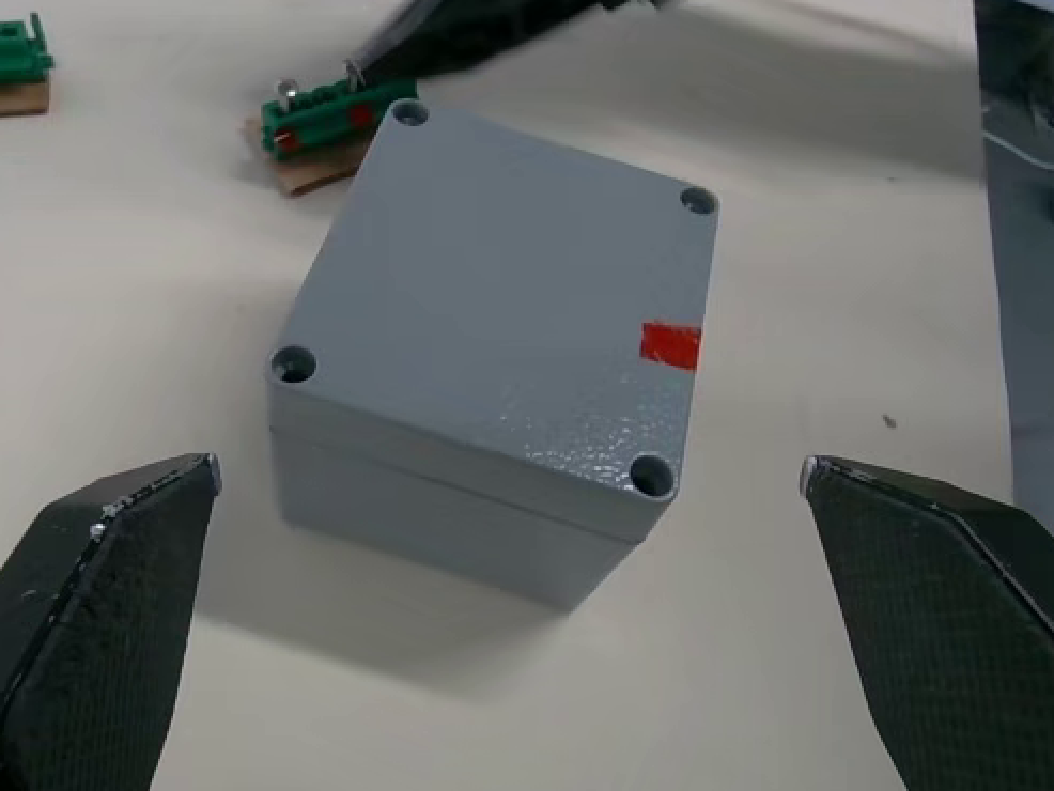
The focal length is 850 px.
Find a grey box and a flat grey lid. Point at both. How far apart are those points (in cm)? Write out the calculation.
Grey box: pixel (426, 522), depth ≈ 16.7 cm
Flat grey lid: pixel (484, 289), depth ≈ 15.7 cm
Offset across the image ≈ 4.6 cm
Depth offset = 16.7 - 15.7 = 1.0 cm
Total distance = √(offset across the image² + depth offset²) = √(4.6² + 1.0²) = 4.7 cm
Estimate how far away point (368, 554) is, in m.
0.185
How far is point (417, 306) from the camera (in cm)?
15.2
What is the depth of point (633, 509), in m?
0.141
